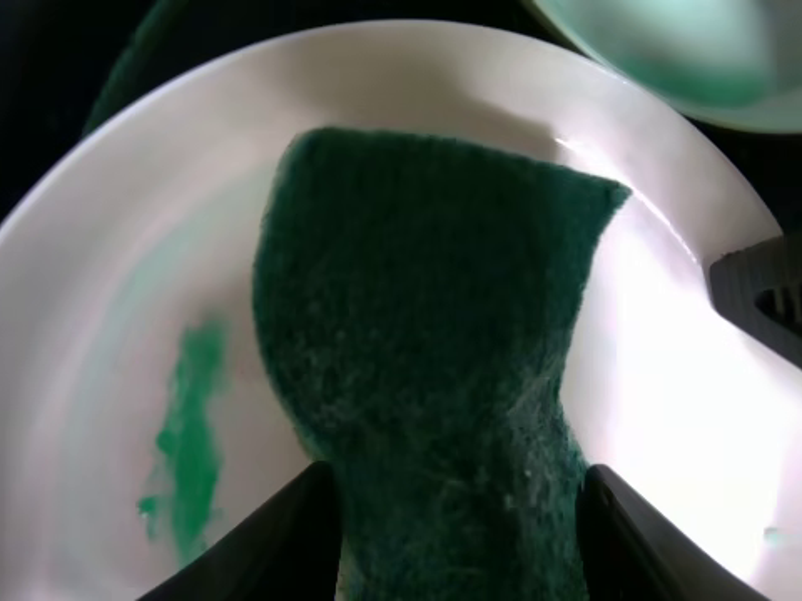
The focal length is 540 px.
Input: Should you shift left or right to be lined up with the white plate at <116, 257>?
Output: Left
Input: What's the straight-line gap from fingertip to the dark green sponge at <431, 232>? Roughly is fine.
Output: 5 centimetres
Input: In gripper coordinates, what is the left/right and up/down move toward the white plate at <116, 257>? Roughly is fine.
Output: Left 6 centimetres, up 4 centimetres
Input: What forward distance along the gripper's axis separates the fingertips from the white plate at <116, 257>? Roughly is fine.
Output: 2 centimetres
